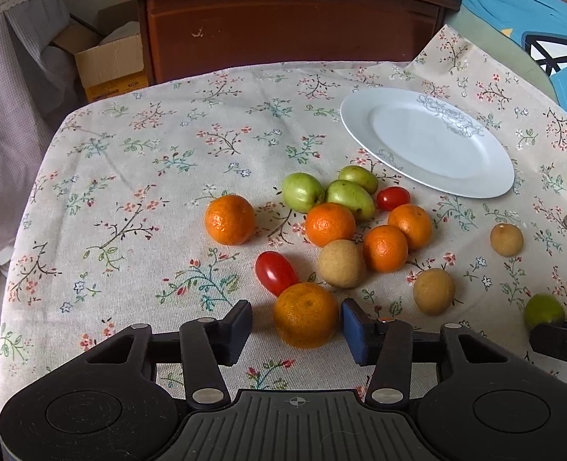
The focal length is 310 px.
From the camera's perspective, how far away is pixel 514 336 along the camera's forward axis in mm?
155

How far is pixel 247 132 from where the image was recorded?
0.935ft

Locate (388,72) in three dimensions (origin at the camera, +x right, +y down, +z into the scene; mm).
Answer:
(159, -243, 405)

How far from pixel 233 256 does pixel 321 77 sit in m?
0.290

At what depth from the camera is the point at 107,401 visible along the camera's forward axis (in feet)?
0.175

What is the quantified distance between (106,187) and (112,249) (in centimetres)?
7.3

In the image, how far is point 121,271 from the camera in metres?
0.184

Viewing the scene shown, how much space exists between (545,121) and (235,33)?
0.418 metres

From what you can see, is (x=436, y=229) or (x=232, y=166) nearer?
(x=436, y=229)

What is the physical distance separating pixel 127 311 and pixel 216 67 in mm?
335

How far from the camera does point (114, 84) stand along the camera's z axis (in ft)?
1.454

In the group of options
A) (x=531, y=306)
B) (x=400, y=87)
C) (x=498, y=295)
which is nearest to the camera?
(x=531, y=306)

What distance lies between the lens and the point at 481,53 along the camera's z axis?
1.064 feet

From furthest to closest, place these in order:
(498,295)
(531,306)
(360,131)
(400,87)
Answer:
(400,87), (360,131), (498,295), (531,306)

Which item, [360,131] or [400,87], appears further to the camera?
[400,87]

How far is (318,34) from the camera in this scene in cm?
36.5

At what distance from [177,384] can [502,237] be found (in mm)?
243

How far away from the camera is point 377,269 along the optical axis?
0.182 metres

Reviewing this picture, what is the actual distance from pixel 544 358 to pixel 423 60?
1.489 ft

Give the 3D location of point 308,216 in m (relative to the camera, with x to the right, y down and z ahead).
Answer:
(0.016, -0.009, 0.192)

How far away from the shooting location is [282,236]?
0.209 m

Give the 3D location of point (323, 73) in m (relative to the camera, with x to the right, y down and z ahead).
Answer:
(0.053, -0.220, 0.387)

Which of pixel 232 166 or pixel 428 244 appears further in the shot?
pixel 232 166
